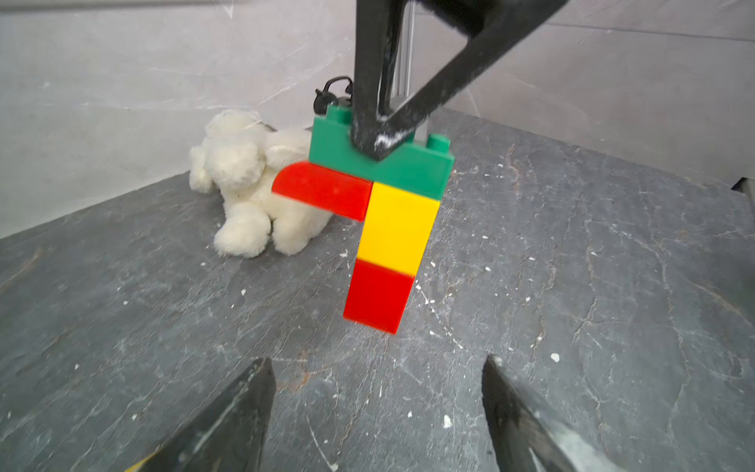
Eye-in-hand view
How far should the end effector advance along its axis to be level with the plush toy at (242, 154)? Approx. 18.5 centimeters.
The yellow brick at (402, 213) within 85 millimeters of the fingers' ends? Yep
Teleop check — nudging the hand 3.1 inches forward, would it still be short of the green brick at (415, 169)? Nope
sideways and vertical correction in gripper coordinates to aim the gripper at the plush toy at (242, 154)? It's 12.5 centimeters to the left and 3.2 centimeters up in the gripper's frame.
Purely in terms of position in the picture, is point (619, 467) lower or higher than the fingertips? Point (619, 467) is lower in the picture.
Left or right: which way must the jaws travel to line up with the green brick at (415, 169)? right
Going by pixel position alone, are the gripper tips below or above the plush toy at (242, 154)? In the frame, the gripper tips are below the plush toy at (242, 154).
